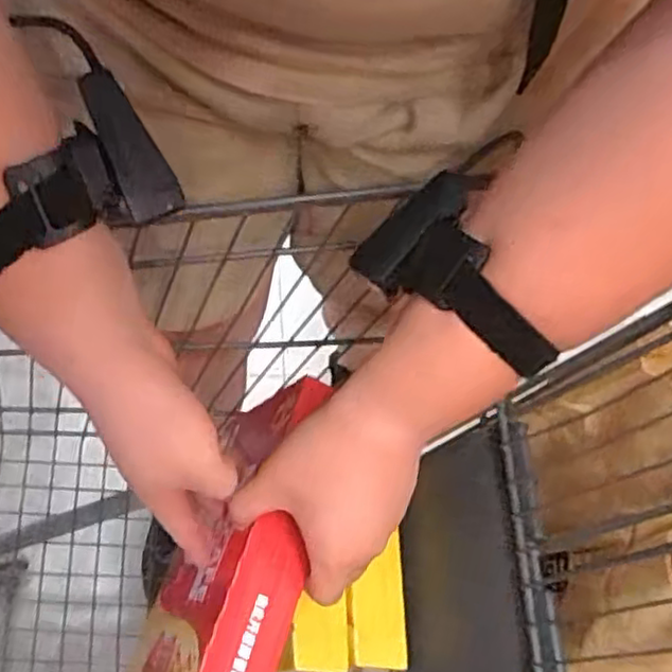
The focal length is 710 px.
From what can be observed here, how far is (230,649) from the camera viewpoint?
1.310 ft

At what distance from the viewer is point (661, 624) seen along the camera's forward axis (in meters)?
0.46

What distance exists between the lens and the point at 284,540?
0.43 metres

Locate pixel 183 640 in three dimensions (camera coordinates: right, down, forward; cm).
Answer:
(-10.2, 20.4, 43.2)

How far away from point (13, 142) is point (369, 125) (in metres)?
0.22

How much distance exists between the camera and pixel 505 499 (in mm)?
538

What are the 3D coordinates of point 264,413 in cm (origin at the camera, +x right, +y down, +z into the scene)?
(-5.4, 6.0, 50.7)

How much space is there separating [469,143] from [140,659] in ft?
1.38

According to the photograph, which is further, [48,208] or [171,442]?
[171,442]

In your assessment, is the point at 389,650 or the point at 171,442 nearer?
the point at 171,442

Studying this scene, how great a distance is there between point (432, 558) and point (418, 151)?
0.33m

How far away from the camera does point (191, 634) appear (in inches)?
16.91

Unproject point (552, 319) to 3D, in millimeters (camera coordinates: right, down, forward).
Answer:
(98, -2, 362)

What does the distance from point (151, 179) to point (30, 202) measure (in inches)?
2.60

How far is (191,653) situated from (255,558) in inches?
2.95

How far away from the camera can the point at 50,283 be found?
1.070ft

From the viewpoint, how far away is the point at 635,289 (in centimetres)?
35.4

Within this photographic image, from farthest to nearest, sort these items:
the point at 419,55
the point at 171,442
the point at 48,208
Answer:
the point at 419,55 > the point at 171,442 > the point at 48,208

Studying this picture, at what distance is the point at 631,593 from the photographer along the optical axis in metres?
0.48

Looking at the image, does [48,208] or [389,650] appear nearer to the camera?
[48,208]

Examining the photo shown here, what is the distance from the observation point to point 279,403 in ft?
1.65

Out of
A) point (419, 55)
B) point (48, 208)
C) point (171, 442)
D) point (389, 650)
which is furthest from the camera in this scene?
point (389, 650)

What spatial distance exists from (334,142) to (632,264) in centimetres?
20.4
